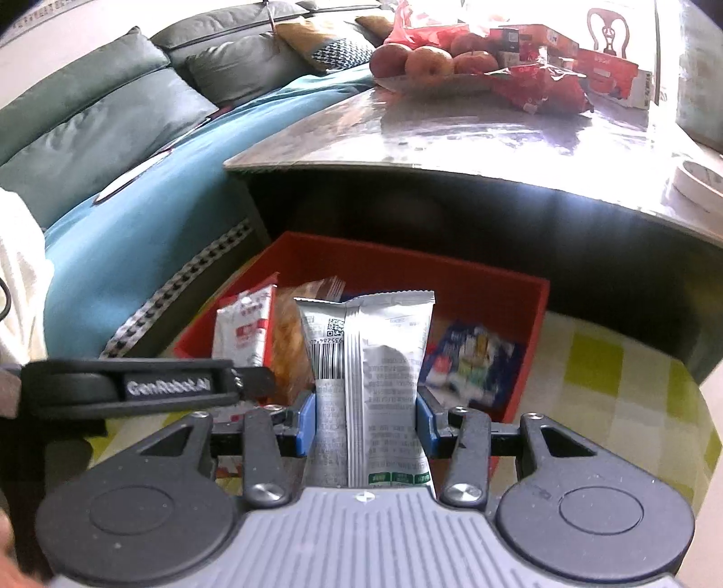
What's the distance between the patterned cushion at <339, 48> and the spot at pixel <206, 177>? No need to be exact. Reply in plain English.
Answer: The real-world distance between the patterned cushion at <339, 48> and the spot at pixel <206, 177> is approximately 1080 mm.
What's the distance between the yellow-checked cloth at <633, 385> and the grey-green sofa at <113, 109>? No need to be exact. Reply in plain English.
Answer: The real-world distance between the yellow-checked cloth at <633, 385> and the grey-green sofa at <113, 109> is approximately 1226 mm.
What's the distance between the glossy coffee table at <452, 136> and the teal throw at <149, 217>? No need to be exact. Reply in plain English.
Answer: The real-world distance between the glossy coffee table at <452, 136> and the teal throw at <149, 217> is approximately 362 mm.
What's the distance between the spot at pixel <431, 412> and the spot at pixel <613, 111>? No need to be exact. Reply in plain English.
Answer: The real-world distance between the spot at pixel <431, 412> and the spot at pixel <613, 111> is approximately 601 mm.
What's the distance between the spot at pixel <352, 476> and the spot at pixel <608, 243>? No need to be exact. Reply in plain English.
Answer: The real-world distance between the spot at pixel <352, 476> and the spot at pixel <608, 243> is approximately 251 mm.
